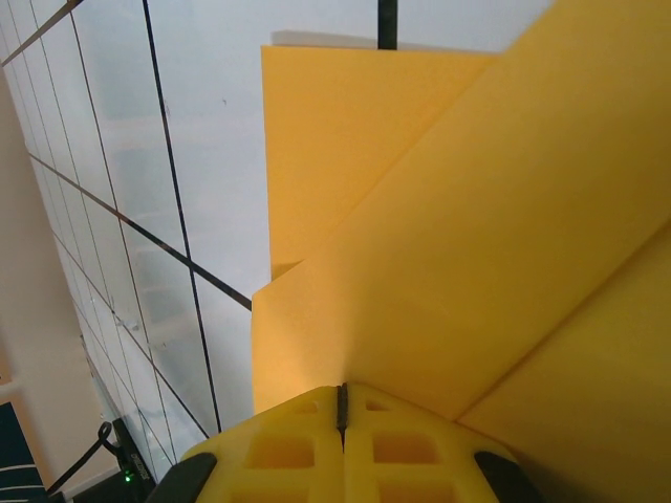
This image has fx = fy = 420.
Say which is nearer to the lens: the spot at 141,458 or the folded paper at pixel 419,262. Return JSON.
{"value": "folded paper at pixel 419,262"}
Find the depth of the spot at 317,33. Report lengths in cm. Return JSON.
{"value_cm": 7.2}
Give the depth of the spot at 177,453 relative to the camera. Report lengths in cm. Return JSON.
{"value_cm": 28.7}
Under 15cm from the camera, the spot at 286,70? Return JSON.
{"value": true}
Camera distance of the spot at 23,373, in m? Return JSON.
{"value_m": 0.623}
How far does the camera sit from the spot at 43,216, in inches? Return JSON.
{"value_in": 22.4}
